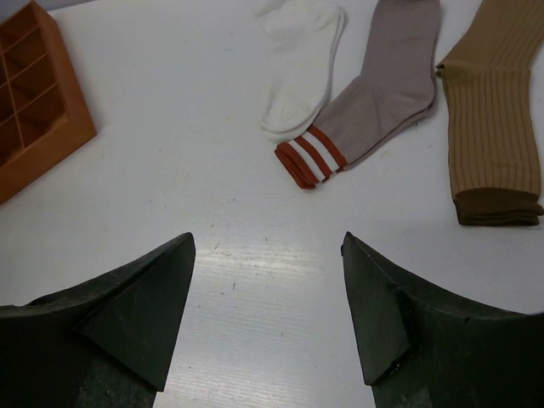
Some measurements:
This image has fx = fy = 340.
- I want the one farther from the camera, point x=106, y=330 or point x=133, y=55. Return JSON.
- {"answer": "point x=133, y=55"}
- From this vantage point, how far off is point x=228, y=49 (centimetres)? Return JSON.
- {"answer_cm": 49.4}
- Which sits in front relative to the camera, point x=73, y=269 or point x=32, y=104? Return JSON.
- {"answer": "point x=73, y=269"}
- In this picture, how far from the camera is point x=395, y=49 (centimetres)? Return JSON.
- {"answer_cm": 40.1}
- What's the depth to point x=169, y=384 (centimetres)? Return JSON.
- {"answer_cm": 35.7}
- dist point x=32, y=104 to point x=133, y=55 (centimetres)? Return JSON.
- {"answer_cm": 17.4}
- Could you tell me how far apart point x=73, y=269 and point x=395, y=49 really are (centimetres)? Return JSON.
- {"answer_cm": 50.3}
